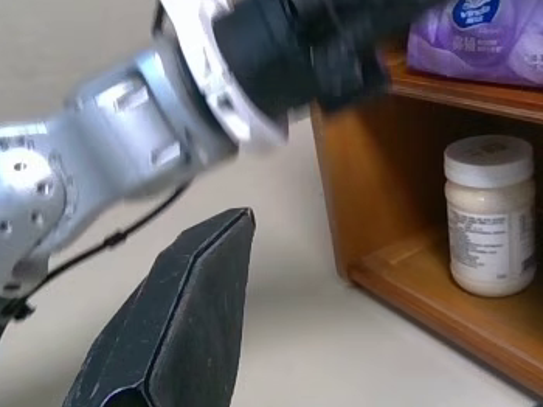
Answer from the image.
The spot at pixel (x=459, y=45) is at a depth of 30.6 centimetres.
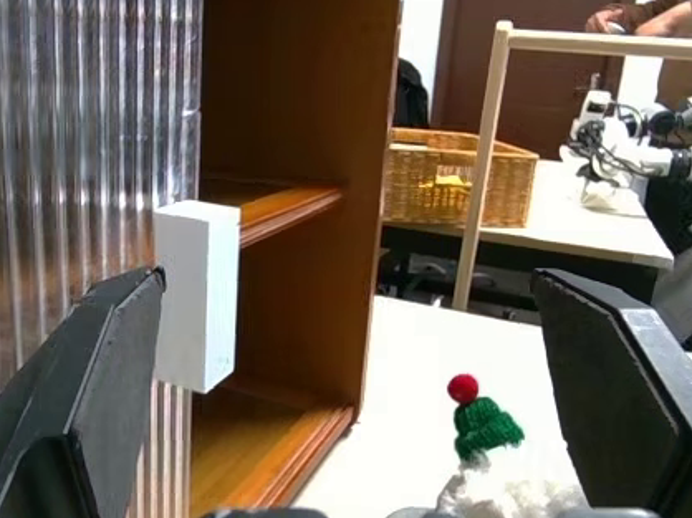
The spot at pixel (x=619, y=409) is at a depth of 8.6 centimetres.
